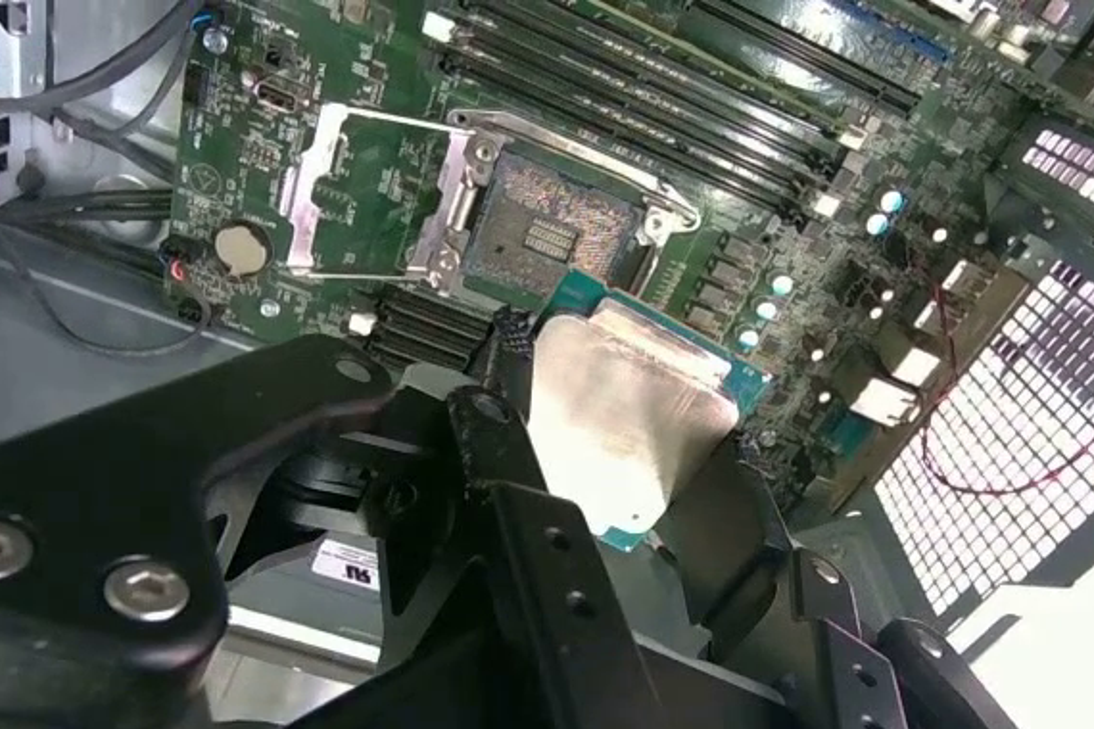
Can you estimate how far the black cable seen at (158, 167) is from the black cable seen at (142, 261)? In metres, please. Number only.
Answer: 0.044
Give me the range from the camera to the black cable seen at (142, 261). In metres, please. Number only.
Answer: 0.325
